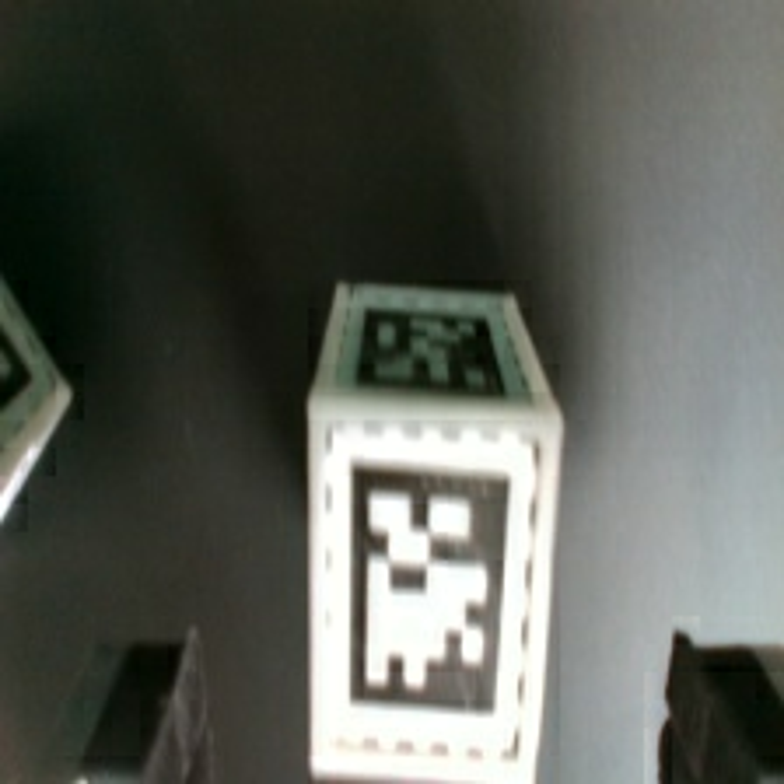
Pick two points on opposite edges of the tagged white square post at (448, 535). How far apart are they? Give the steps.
Actual size: about 3.0 cm
Opposite edges: (310, 529), (551, 541)
Size in the image = sqrt((551 - 310)^2 + (541 - 529)^2) = 241 px
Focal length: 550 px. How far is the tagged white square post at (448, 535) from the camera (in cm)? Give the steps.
Distance = focal length * actual size / size in the image = 550 * 3.0 / 241 = 6.8 cm
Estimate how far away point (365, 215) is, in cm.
9.2
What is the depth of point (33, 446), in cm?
9.1
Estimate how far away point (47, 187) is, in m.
0.09
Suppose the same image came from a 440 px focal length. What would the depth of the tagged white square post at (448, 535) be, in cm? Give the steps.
Distance = focal length * actual size / size in the image = 440 * 3.0 / 241 = 5.5 cm
